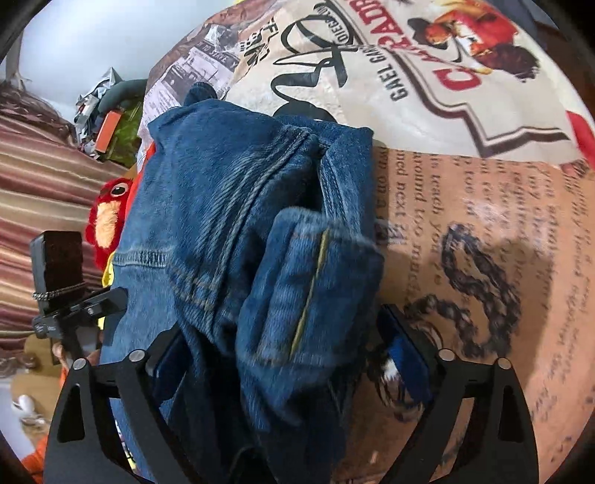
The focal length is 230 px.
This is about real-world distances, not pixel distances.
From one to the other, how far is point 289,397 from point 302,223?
62 millimetres

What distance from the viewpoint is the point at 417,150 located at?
4.22 inches

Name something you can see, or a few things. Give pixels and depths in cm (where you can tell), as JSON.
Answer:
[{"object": "jeans", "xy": [231, 209], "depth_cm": 8.5}, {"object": "striped blanket", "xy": [37, 179]}, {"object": "red plush toy", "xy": [110, 220], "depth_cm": 52.1}]

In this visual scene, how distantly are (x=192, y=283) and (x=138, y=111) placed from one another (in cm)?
166.9

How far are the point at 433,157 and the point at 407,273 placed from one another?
66mm

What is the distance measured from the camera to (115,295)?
0.440 feet

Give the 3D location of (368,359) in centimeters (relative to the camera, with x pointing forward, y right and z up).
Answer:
(10.5, 4.1, -5.9)

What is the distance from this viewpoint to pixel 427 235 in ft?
0.331

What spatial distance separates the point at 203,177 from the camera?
9.4cm

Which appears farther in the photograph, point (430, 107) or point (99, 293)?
point (99, 293)

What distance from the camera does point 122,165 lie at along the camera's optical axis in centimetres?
130.4

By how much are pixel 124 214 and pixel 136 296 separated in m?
0.569

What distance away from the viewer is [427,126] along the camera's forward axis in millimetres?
103

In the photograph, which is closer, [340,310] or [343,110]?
[340,310]

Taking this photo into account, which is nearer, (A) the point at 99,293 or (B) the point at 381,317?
(B) the point at 381,317

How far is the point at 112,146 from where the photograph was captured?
3.443 feet

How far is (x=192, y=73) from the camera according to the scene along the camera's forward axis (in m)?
0.324

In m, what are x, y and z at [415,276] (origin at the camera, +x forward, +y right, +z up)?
(0.102, 0.062, -0.015)
